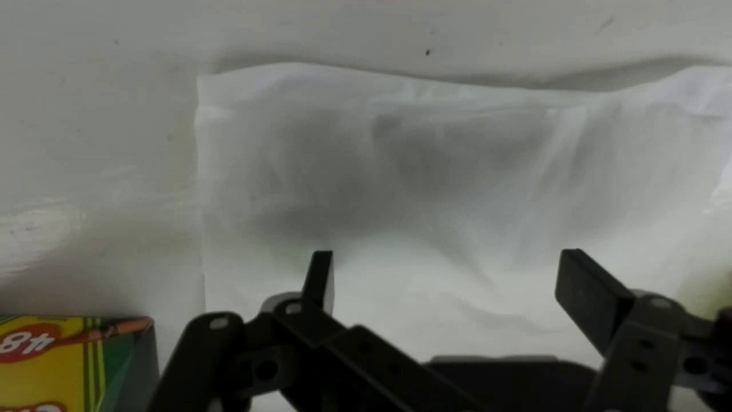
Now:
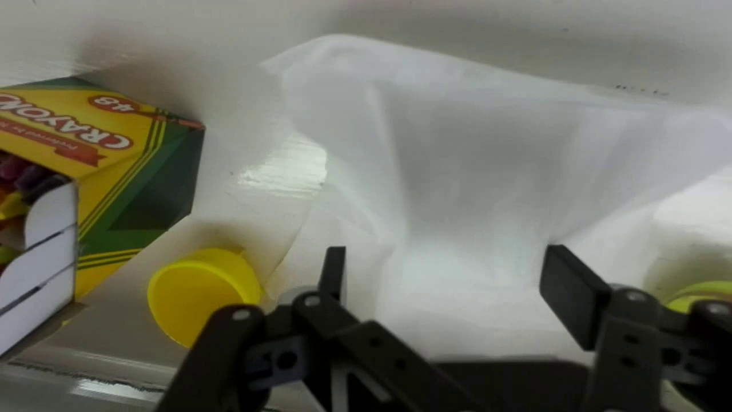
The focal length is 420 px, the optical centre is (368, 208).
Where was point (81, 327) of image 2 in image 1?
out of view
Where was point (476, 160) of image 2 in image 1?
[486, 262]
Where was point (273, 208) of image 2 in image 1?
hidden
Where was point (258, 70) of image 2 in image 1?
[201, 240]
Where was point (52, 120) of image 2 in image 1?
out of view
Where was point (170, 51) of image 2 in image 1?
[81, 249]
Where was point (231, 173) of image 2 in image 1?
hidden
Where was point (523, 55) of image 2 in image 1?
[508, 142]
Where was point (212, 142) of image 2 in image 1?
[167, 333]
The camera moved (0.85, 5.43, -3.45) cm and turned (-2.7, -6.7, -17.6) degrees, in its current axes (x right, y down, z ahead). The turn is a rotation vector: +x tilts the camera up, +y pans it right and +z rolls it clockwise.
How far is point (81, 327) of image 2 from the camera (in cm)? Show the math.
In image 1: out of view, so can't triangulate
Depth: about 29.7 cm
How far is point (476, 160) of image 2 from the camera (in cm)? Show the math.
In image 1: (486, 262)
Lens distortion: small
With the camera's turn undone = (486, 262) rotated by (2.7, 6.7, 17.6) degrees = (519, 286)
Shift in y = 286 - 160 = 126 px
Pixels from centre = 286 - 208 = 78 px
Depth = (focal length * move down - pixels from centre * move ahead) / shift = (420 * 5.43 - 78 * (-3.45)) / 126 = (2280.6 - (-269.1)) / 126 = 2549.7 / 126 = 20.2 cm
